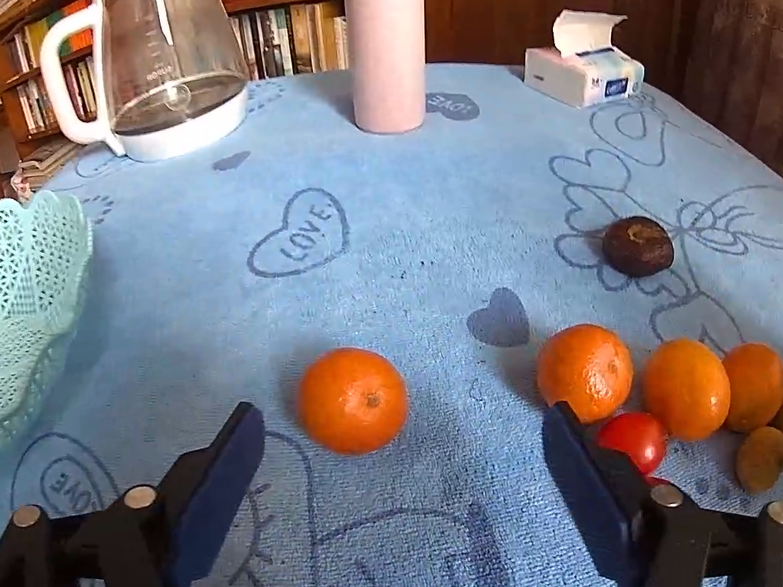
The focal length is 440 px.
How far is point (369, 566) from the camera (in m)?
0.122
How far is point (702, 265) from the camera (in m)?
0.226
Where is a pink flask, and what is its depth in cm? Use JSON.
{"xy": [386, 42], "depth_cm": 30.0}
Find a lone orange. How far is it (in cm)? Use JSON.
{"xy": [352, 399], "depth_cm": 14.0}
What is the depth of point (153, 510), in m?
0.064
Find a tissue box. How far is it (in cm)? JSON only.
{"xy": [584, 71], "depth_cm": 37.8}
